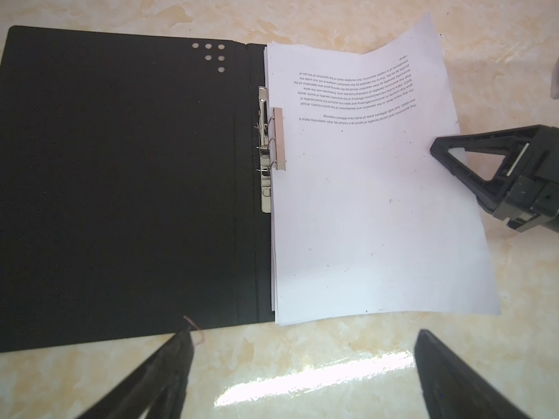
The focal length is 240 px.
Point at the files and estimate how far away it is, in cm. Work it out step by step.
Location: (356, 217)
Edge pixels: (374, 50), (387, 311)
Size in the image = √((387 − 374)² + (311 − 50)²) = 261 px
Real size ≈ 32.0 cm
Distance = focal length × real size / size in the image = 240 × 32.0 / 261 = 29.4 cm
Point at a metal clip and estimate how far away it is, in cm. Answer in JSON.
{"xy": [279, 140], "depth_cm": 26.0}
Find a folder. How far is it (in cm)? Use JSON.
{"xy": [120, 182], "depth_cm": 23.6}
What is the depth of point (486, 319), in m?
0.273
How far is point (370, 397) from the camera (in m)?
0.234
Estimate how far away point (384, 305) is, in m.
0.254
